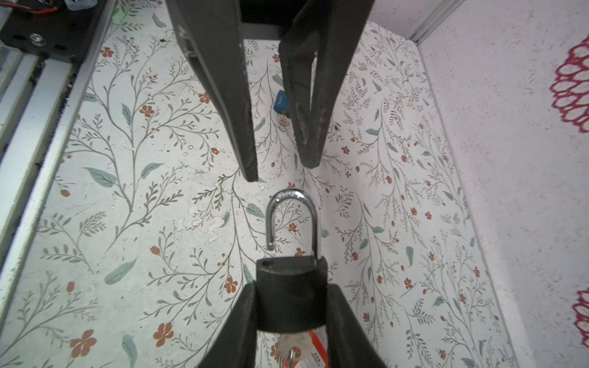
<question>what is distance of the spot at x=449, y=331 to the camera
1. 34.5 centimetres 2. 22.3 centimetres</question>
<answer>1. 34.5 centimetres</answer>
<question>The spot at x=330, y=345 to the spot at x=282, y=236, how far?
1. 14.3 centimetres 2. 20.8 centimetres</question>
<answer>2. 20.8 centimetres</answer>
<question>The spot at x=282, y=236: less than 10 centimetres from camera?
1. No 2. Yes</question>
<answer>1. No</answer>
